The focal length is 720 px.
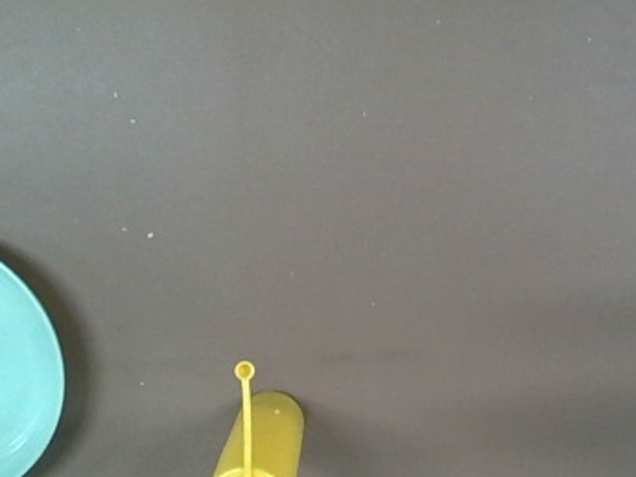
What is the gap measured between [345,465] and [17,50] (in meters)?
0.36

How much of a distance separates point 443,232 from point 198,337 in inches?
7.38

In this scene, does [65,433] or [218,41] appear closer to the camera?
[218,41]

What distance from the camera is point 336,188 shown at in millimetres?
495

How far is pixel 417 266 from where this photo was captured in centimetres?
49.5

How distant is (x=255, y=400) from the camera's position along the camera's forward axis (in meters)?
0.50

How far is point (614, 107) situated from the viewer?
47.4 cm

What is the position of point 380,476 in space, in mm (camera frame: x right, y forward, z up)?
(46, 514, -175)

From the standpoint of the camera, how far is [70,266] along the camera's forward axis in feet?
1.69

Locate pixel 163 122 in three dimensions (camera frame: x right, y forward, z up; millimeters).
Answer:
(-102, 500, 77)

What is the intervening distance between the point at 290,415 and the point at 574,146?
267mm

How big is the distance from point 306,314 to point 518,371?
0.517 feet

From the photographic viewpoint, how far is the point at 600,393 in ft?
1.62

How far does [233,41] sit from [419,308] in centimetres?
21.9

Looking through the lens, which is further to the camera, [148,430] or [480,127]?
[148,430]

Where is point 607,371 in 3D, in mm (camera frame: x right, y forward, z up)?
(210, 491, -96)

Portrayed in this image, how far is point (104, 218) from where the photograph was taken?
20.08 inches

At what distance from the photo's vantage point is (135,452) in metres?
0.53

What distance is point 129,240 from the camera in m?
0.51

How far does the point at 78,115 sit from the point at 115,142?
0.03 m
